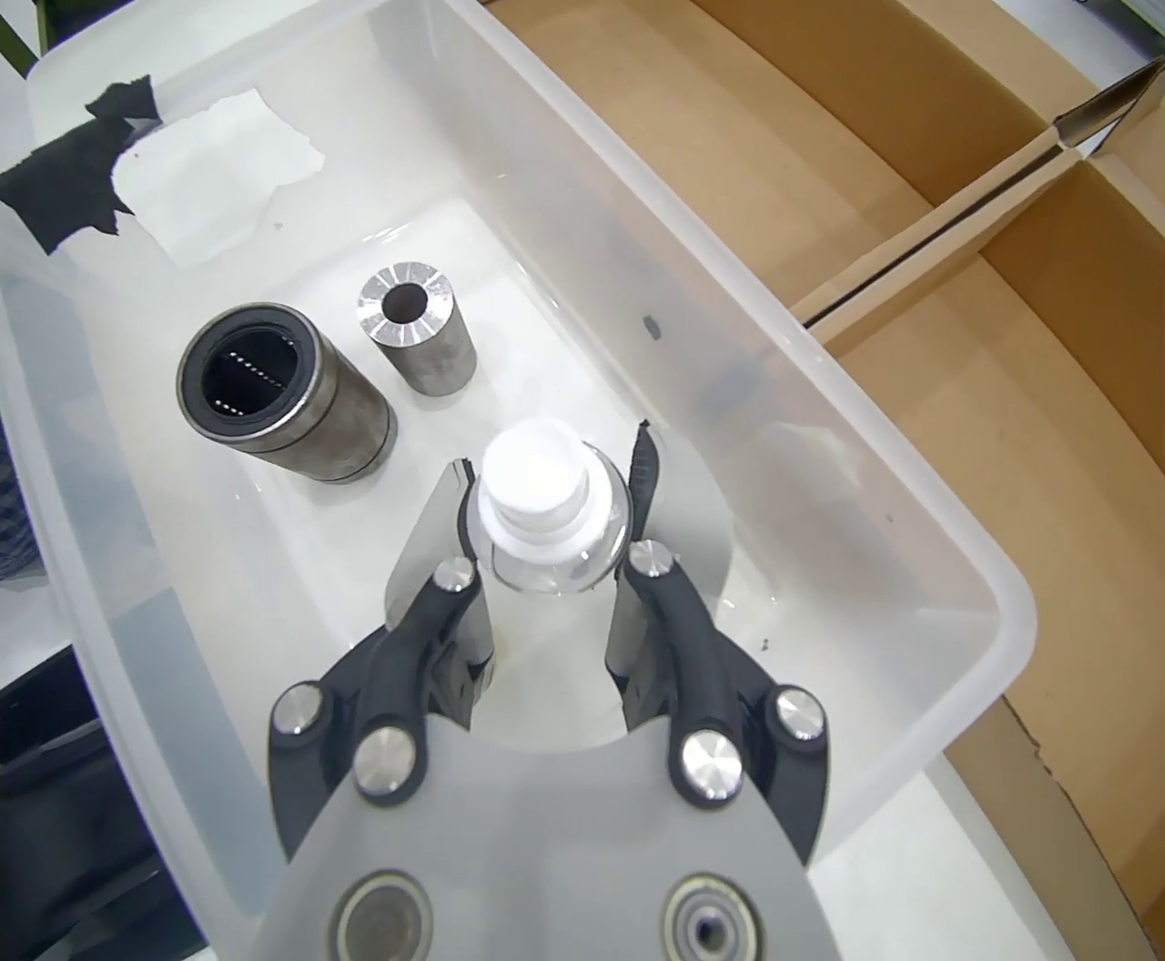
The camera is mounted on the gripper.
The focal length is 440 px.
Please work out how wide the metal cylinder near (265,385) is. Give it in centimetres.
About 4.8cm
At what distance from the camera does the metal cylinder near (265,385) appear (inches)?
About 6.7in
